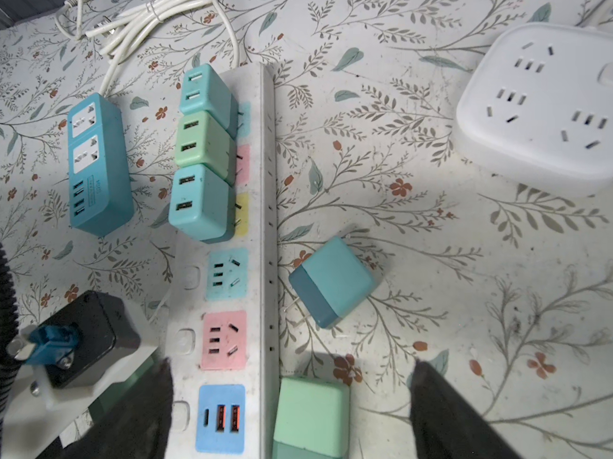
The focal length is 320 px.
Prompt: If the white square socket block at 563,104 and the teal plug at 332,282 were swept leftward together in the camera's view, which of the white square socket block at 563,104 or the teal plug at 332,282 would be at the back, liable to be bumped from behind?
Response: the white square socket block

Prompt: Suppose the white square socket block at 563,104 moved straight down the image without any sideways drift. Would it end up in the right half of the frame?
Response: yes

